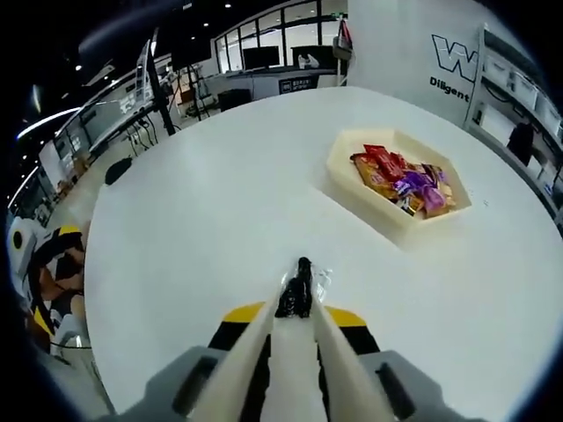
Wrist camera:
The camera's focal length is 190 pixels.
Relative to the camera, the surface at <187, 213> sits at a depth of 203 mm.
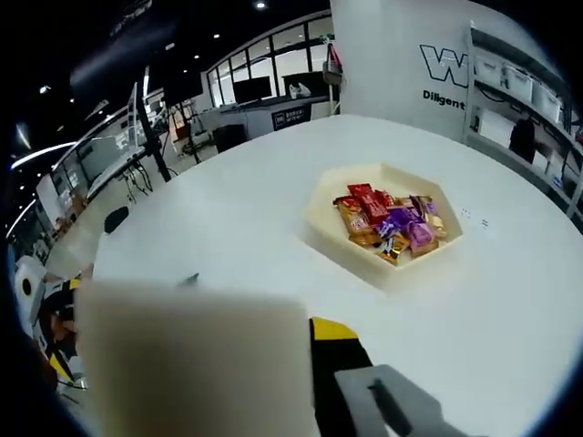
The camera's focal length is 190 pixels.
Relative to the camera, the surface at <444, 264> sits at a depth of 181 mm.
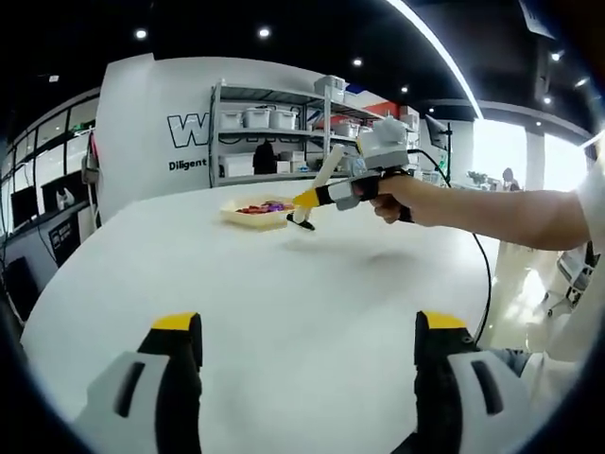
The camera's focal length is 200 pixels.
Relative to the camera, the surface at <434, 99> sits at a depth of 3576 mm.
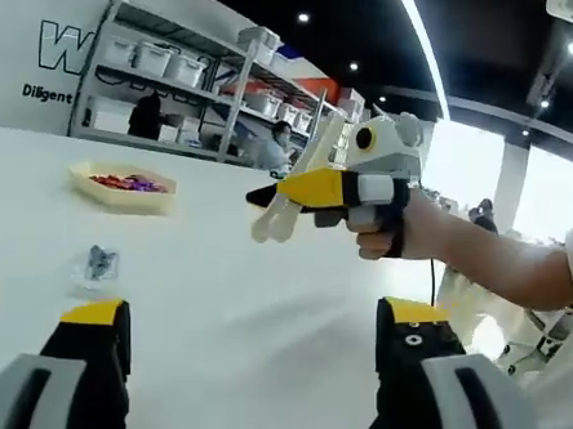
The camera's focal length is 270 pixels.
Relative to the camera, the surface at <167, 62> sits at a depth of 1856 mm.
